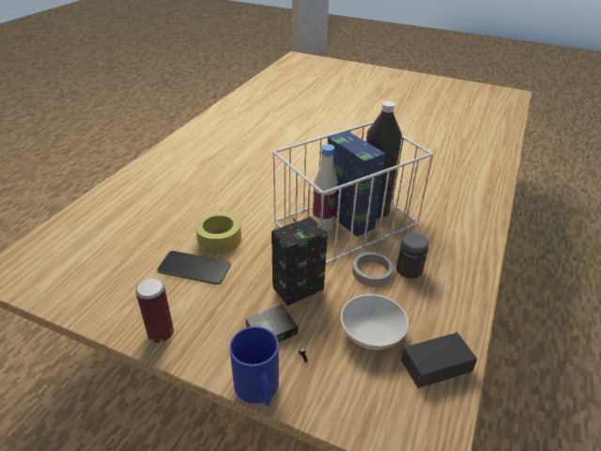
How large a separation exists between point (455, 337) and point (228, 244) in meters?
0.561

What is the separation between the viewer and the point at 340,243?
1.222 m

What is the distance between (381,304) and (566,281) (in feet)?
4.451

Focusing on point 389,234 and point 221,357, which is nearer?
point 221,357

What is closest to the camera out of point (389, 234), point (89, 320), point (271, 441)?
point (89, 320)

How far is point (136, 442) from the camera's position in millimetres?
1428

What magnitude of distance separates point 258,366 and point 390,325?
0.327 m

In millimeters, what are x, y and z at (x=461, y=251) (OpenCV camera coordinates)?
(404, 65, 1208)

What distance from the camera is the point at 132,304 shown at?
1.046 metres

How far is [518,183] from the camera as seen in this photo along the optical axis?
102.08 inches

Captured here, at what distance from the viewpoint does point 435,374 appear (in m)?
0.885

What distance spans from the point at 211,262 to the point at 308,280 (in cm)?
25.3

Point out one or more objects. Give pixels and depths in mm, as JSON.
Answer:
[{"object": "phone", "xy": [194, 267], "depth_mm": 1132}]

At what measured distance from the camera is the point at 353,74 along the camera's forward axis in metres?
2.153

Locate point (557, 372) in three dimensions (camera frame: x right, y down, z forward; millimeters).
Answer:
(879, 503, 1648)

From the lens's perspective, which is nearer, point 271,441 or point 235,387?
point 235,387

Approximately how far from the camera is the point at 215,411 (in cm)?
151.1

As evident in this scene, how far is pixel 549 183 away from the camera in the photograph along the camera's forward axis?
259.9 centimetres
